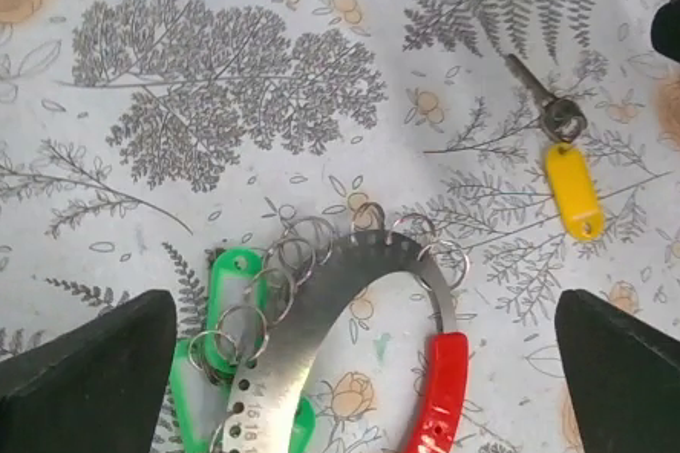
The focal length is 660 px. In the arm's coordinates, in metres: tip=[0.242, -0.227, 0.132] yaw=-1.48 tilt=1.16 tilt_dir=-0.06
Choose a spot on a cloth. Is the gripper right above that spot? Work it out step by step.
Cloth: at (130, 49)
Going straight down, the gripper lands at: (281, 335)
Error right in the image ≈ -0.065 m
Error up in the image ≈ 0.114 m
Image right, in the arm's axes = (cos(yaw), sin(yaw)) = (cos(-1.48), sin(-1.48)) = (0.091, -0.996)
Image up, in the arm's axes = (-sin(yaw), cos(yaw)) = (0.996, 0.091)
Move = error right × image right + error up × image up = -0.065 × (0.091, -0.996) + 0.114 × (0.996, 0.091) = (0.108, 0.075) m
New position = tip + move = (0.242, -0.227) + (0.108, 0.075) = (0.350, -0.152) m
Length of the move = √(0.108² + 0.075²) = 0.131 m
Lined up (within 0.02 m)? 0.131 ≥ 0.02, so no
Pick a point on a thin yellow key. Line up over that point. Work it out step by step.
Thin yellow key: at (564, 161)
Going straight down, the gripper lands at: (281, 335)
Error right in the image ≈ 0.135 m
Error up in the image ≈ 0.087 m
Image right, in the arm's axes = (cos(yaw), sin(yaw)) = (cos(-1.48), sin(-1.48)) = (0.091, -0.996)
Image up, in the arm's axes = (-sin(yaw), cos(yaw)) = (0.996, 0.091)
Move = error right × image right + error up × image up = 0.135 × (0.091, -0.996) + 0.087 × (0.996, 0.091) = (0.099, -0.127) m
New position = tip + move = (0.242, -0.227) + (0.099, -0.127) = (0.341, -0.354) m
Length of the move = √(0.099² + (-0.127)²) = 0.161 m
Already lined up (within 0.02 m)? 0.161 ≥ 0.02, so no
